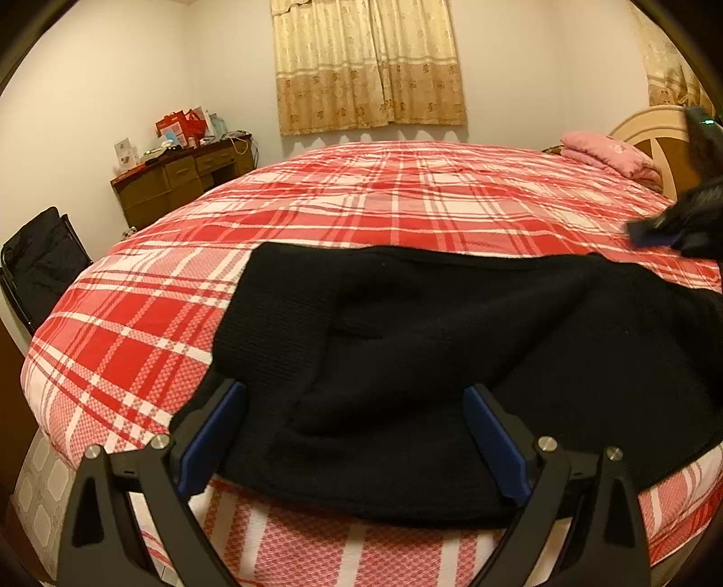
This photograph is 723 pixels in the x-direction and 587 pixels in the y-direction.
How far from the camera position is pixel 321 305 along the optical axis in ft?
0.42

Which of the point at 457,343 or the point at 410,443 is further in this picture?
the point at 457,343

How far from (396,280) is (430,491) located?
10.0 cm

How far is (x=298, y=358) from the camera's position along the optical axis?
11.2 centimetres

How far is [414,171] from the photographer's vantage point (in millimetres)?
473

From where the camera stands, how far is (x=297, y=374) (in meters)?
0.11

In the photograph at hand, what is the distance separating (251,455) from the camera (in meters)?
0.08

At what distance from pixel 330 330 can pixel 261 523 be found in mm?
87

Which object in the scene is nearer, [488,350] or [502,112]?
[488,350]

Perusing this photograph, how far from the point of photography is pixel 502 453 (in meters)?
0.07

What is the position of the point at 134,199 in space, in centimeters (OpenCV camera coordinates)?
(-151.0, -74.8, 135.1)

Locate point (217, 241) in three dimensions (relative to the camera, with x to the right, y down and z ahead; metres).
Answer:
(-0.127, -0.062, 0.231)

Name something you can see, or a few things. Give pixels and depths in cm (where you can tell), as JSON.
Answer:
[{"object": "pink folded blanket", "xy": [610, 154]}, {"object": "cream headboard", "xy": [651, 136]}, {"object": "black bag", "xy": [41, 258]}, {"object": "brown dresser", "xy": [181, 181], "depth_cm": 139.7}]

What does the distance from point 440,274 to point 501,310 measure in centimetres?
4.2

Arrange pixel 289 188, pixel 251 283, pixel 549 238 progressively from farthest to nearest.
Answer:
pixel 289 188 > pixel 549 238 > pixel 251 283

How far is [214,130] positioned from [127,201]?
1.08 m

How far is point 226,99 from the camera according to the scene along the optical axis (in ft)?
6.09

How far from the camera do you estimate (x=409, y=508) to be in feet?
0.23
